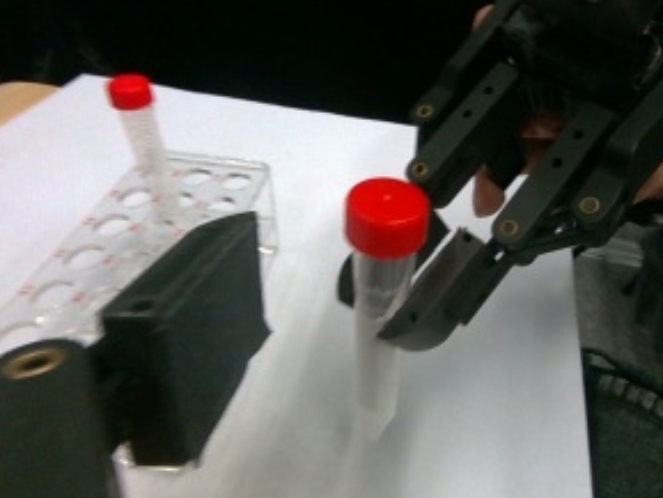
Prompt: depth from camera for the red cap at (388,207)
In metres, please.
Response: 0.122 metres

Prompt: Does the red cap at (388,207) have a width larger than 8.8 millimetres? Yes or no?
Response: yes

